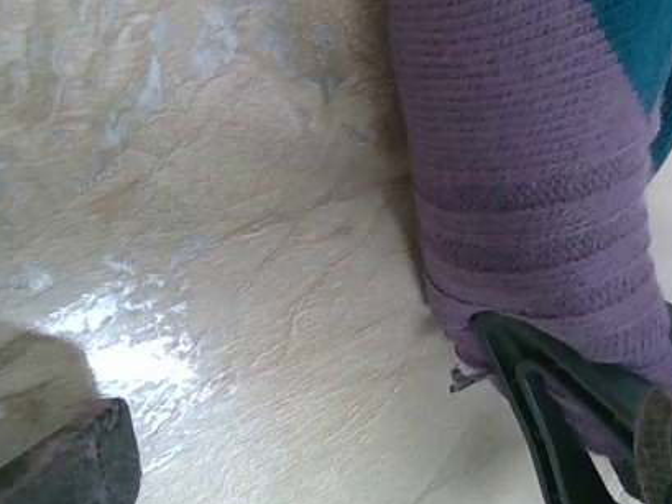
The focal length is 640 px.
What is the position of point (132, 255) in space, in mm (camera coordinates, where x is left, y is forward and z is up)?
(31, 101, 0)

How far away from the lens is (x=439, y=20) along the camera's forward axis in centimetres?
9.9

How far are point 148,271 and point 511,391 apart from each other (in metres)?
0.084

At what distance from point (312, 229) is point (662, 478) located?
7.0cm

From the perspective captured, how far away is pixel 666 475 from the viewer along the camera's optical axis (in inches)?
3.34

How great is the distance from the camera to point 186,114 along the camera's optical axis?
0.099 meters

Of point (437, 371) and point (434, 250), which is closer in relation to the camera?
point (434, 250)

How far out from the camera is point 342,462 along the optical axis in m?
0.147

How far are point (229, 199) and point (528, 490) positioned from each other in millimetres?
157

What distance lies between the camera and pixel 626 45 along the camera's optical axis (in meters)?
0.090

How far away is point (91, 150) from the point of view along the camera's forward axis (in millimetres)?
92

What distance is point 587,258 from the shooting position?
11.0 centimetres

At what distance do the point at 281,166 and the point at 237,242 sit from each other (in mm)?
15

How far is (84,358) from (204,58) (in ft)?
0.163

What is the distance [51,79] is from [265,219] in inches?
1.65

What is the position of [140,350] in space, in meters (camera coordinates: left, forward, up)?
(0.031, 0.107, -0.016)

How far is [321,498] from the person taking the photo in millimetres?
146

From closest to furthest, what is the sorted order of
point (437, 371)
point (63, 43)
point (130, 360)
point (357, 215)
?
1. point (63, 43)
2. point (130, 360)
3. point (357, 215)
4. point (437, 371)

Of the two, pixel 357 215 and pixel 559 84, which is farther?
pixel 357 215

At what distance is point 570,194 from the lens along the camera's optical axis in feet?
0.339

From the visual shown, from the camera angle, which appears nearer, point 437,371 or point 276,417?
point 276,417

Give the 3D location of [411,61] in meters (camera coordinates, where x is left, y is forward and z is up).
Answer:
(-0.013, 0.108, 0.033)

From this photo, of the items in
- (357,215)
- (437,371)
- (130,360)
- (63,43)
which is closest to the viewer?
(63,43)
